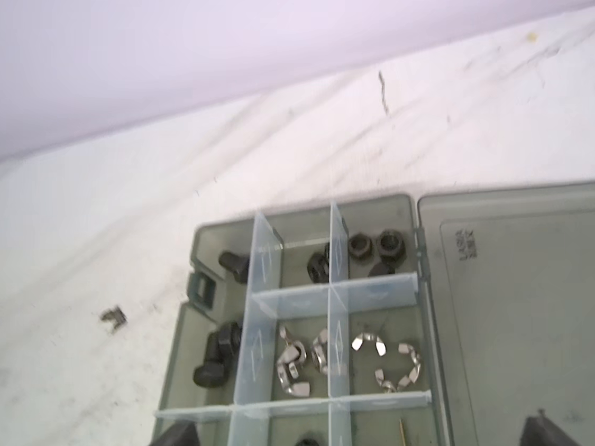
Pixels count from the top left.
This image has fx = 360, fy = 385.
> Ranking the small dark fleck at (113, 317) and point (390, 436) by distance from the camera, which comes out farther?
small dark fleck at (113, 317)
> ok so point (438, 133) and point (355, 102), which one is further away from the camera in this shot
point (355, 102)
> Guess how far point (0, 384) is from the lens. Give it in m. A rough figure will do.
0.40
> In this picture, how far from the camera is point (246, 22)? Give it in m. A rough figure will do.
0.46
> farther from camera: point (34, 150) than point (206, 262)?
yes
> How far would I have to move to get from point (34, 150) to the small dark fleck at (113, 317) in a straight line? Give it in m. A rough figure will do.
0.38
